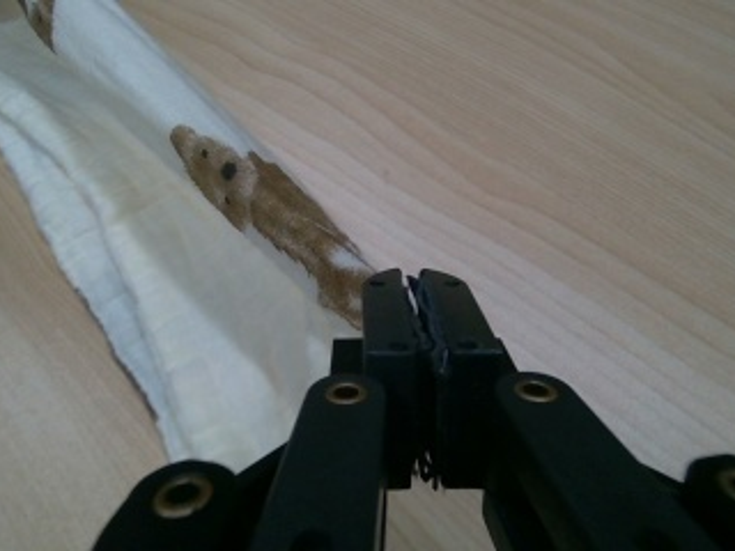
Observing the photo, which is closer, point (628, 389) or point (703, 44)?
point (628, 389)

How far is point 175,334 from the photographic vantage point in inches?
6.16

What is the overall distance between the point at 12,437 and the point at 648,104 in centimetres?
27.6

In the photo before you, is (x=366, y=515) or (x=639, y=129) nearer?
(x=366, y=515)

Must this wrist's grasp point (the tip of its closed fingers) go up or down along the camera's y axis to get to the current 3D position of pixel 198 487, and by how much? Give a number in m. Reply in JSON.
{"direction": "down", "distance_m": 0.018}

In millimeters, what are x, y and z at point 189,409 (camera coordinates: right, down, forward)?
(-51, 39, 143)

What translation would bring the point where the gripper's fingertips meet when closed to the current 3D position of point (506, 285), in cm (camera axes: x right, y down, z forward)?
(4.0, -0.3, 6.3)

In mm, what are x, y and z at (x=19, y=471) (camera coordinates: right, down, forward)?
(-103, 58, 148)

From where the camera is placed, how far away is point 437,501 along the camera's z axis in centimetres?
13.9

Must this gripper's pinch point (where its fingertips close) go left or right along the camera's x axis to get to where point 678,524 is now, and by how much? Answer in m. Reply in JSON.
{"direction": "right", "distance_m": 0.020}

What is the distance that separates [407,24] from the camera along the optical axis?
25.9cm

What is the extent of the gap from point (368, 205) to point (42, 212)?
13.0 centimetres

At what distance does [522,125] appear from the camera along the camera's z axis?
21.7 centimetres

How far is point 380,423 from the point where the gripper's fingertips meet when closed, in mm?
52

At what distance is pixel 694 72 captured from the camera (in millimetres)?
233

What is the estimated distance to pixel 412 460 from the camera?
75 mm

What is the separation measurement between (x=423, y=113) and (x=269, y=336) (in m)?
0.131

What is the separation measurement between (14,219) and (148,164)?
56 millimetres

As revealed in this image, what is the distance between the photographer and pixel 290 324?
14.2cm

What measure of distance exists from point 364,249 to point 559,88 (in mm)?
126

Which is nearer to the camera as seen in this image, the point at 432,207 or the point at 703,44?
the point at 432,207

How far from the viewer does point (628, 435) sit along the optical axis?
0.483 feet

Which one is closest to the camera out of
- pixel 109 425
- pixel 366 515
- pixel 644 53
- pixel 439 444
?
pixel 366 515

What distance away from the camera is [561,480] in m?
0.053

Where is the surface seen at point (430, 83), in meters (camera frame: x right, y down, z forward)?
(0.030, -0.090, 0.233)

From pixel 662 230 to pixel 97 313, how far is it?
0.207m

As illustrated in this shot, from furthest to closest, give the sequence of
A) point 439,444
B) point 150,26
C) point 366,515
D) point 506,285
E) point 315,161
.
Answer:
point 150,26
point 315,161
point 506,285
point 439,444
point 366,515
